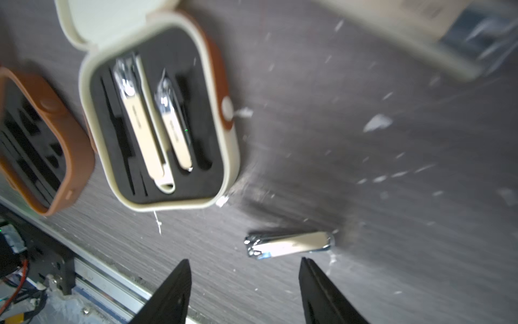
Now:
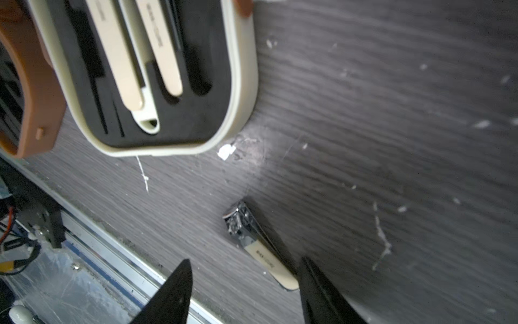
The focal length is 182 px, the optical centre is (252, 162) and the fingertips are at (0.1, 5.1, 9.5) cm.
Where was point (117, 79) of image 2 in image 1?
[145, 159]
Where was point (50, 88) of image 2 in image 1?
[83, 160]
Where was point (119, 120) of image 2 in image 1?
[144, 185]
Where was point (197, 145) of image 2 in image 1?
[203, 200]
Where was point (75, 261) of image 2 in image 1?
[86, 305]
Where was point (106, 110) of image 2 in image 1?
[134, 178]
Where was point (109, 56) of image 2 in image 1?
[141, 146]
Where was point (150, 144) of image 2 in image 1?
[167, 200]
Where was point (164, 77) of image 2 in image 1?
[179, 158]
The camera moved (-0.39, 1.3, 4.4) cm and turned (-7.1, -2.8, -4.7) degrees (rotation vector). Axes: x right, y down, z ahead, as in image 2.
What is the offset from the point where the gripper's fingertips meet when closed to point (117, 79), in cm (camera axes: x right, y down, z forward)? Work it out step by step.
Match in image 1: (145, 159)
Lens distortion: small, but non-square pixels can throw off triangulation
Depth ≈ 8.5 cm
Right of the camera ≈ -6.4 cm
Down from the camera ≈ -3.6 cm
From the fingertips = (right, down, depth) - fingertips = (-6.4, -3.6, 8.5) - (0.1, 5.1, 9.5) = (-6.5, -8.7, -1.0) cm
Would closing now pinch that exact spot? no
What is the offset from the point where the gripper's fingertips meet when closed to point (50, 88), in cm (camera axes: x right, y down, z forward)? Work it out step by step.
Match in image 1: (83, 160)
Lens distortion: small
With the camera's turn undone = (83, 160) rotated by (7.1, 2.8, 4.7) degrees = (98, 125)
Disparity in x = 98 - 50 = 48 px
Pixels from centre = 98 - 252 = -154 px
Depth = (focal length · move right - pixels from centre · move ahead) / disparity = (182 · (-0.39) - (-154) · 4.4) / 48 = (-70.98 - (-677.6)) / 48 = 606.62 / 48 = 12.6 cm
Right of the camera ≈ -14.1 cm
Down from the camera ≈ -4.8 cm
From the fingertips = (right, down, depth) - fingertips = (-14.1, -4.8, 12.6) - (0.1, 5.1, 9.5) = (-14.2, -9.9, 3.1) cm
Would closing now pinch that exact spot? no
